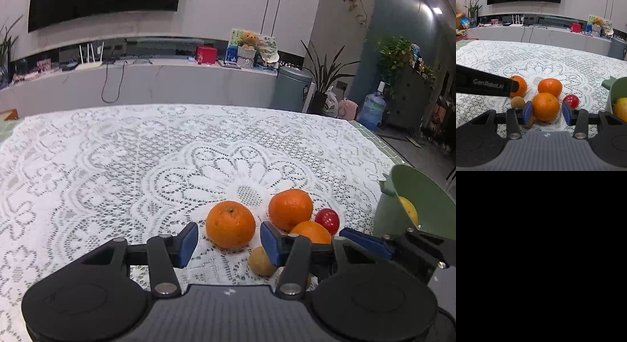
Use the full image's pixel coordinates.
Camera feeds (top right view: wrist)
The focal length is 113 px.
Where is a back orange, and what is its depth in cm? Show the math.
Location: (550, 85)
Edges: (538, 83), (562, 90)
Span in pixels = sqrt((562 - 538)**2 + (90 - 83)**2) = 25 px
True span ~ 4.7 cm
Distance from the camera = focal length * true span / span in pixels = 113 * 4.7 / 25 = 21.2 cm
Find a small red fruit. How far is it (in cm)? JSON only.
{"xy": [571, 99], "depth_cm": 19.6}
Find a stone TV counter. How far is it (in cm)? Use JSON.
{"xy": [534, 34], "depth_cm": 147.8}
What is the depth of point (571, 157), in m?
0.037
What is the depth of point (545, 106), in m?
0.164
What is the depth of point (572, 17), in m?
1.518
